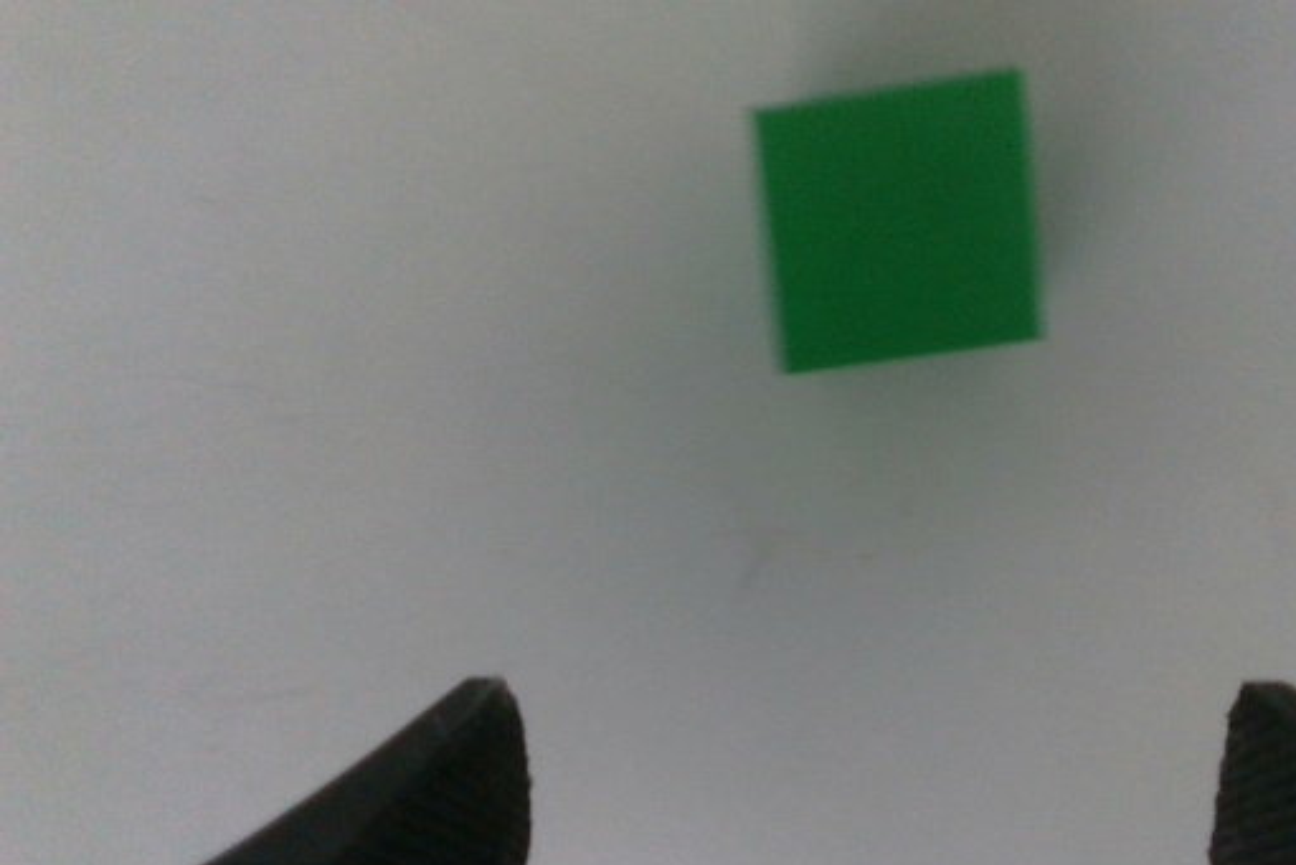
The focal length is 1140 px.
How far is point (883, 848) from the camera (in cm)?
27.7
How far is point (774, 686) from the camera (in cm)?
27.3
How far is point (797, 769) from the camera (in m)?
0.275
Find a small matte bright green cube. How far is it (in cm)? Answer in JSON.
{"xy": [894, 166], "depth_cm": 20.2}
